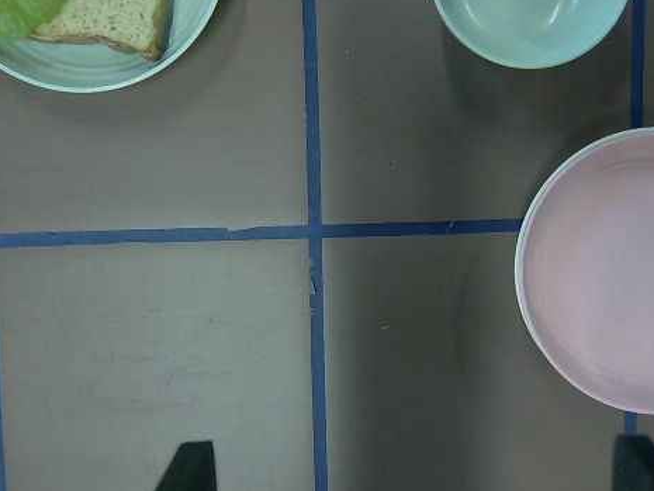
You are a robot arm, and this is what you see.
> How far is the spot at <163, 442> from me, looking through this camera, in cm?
50.6 cm
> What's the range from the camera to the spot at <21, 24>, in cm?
44.0 cm
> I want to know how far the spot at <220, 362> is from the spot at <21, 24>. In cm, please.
27.2 cm
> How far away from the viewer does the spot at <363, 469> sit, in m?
0.508 m
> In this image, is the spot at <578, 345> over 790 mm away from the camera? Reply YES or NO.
NO
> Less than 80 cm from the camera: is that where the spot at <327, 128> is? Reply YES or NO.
YES
